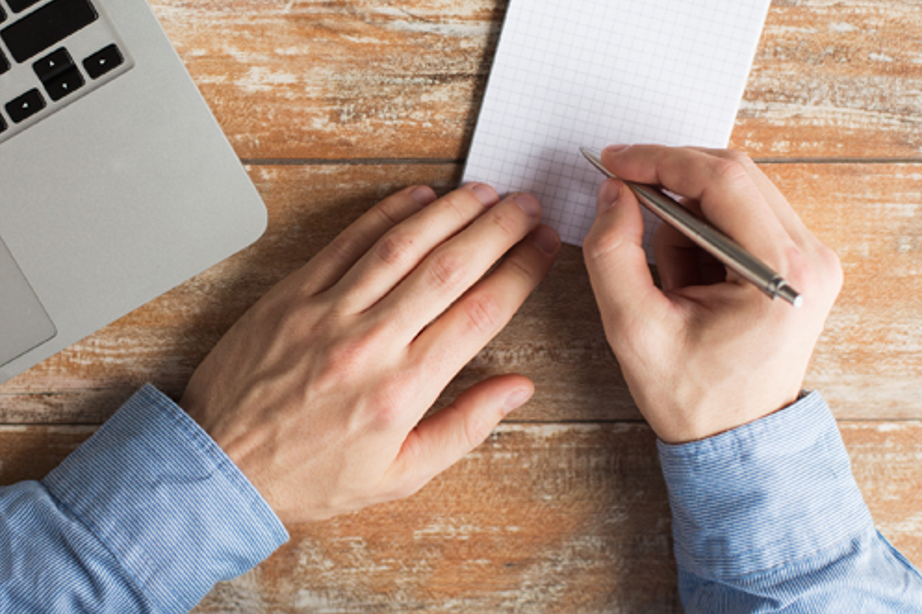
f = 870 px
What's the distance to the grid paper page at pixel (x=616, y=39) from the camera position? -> 40.5 cm
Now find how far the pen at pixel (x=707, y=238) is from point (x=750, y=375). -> 6.7 cm
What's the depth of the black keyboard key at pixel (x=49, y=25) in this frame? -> 35.9 cm
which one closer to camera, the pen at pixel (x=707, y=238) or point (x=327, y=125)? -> the pen at pixel (x=707, y=238)
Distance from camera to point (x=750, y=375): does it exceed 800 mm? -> nope
